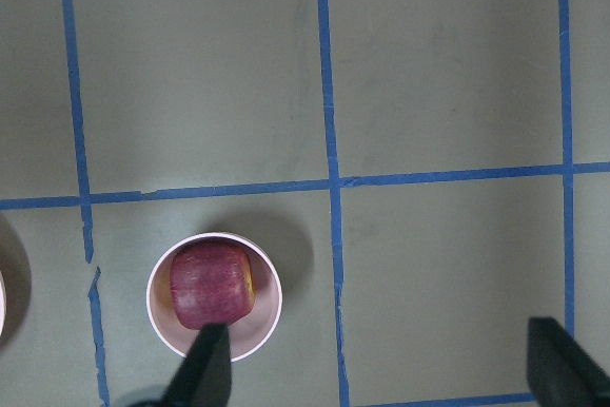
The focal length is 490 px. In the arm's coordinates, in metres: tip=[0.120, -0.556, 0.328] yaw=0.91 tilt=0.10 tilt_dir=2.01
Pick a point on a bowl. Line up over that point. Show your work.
Bowl: at (254, 328)
Where the gripper would land: (339, 208)
Offset right in the picture: about -0.086 m
Offset up in the picture: about -0.115 m
Picture right, in the arm's axes = (cos(yaw), sin(yaw)) = (cos(0.91), sin(0.91)) = (0.614, 0.790)
Picture up, in the arm's axes = (-sin(yaw), cos(yaw)) = (-0.790, 0.614)
Move = offset right * picture right + offset up * picture up = -0.086 * (0.614, 0.790) + (-0.115) * (-0.790, 0.614) = (0.038, -0.139) m
New position = tip + move = (0.120, -0.556) + (0.038, -0.139) = (0.158, -0.695) m
Length of the move = sqrt(0.038^2 + (-0.139)^2) = 0.144 m
Lined up before moving (within 0.02 m)? 0.144 >= 0.02, so no
